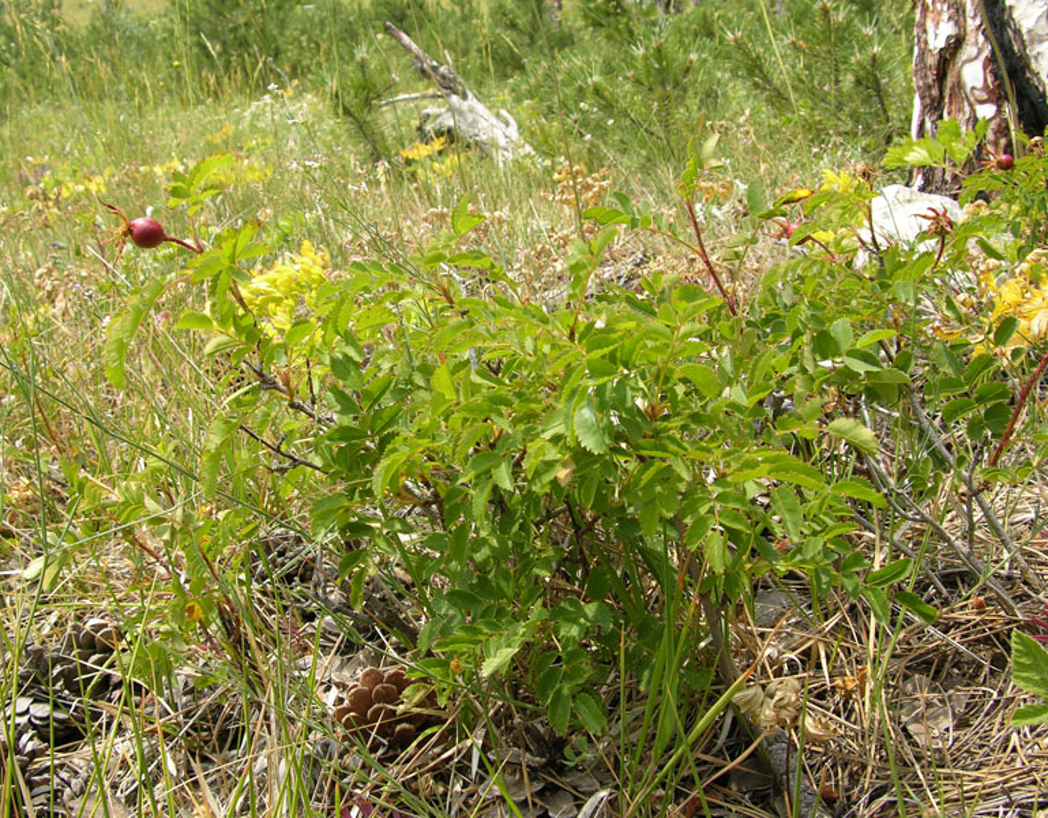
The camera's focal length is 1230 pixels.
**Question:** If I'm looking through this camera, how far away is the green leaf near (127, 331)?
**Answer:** I'd estimate 59.0 centimeters.

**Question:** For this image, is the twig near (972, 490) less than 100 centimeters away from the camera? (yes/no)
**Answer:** Yes

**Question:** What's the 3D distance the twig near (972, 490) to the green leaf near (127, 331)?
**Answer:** That's roughly 45.4 centimeters.

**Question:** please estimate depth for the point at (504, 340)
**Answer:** That's 59.6 centimeters.

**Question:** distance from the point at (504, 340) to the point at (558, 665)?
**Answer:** 17.4 centimeters or so.

